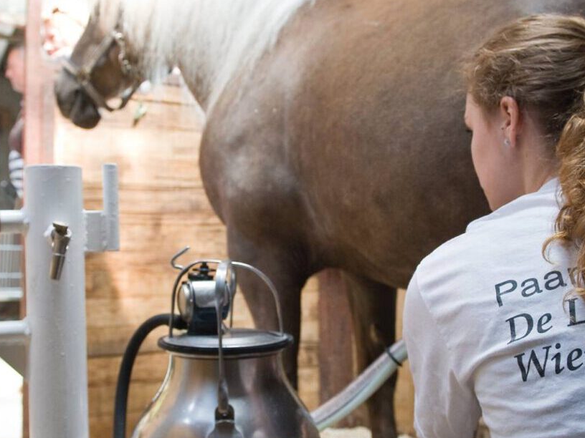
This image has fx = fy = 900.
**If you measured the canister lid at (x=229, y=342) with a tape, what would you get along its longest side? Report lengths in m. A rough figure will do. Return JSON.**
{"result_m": 0.2}

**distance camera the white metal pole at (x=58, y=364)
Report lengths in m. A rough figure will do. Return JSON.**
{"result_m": 1.6}

